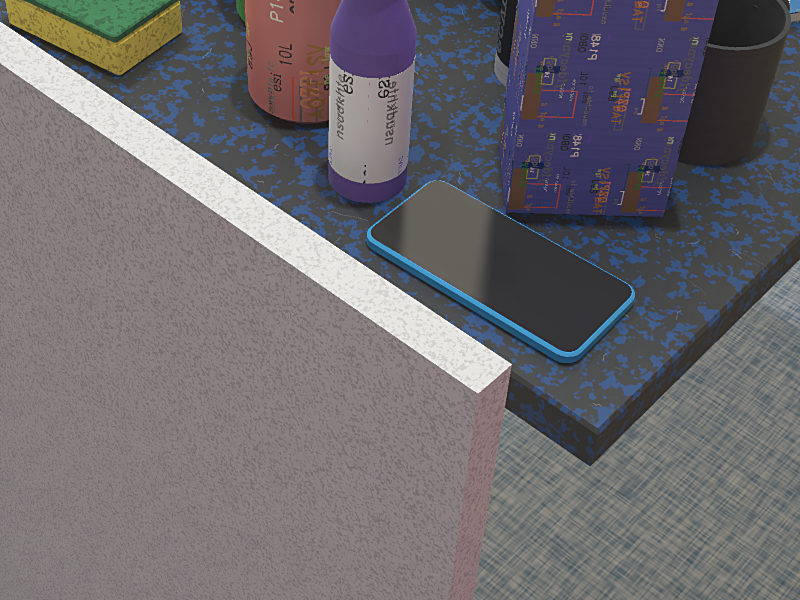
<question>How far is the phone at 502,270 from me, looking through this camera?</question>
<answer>I'd say 73.7 cm.</answer>
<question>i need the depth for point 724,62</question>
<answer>Approximately 76.7 cm.</answer>
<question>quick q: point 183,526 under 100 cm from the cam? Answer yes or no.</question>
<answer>yes</answer>
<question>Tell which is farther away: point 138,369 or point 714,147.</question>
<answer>Point 714,147 lies farther out.</answer>
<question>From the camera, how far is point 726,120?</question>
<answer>Roughly 79.8 cm from the viewpoint.</answer>
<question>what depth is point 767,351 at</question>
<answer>It's roughly 198.9 cm from the lens.</answer>
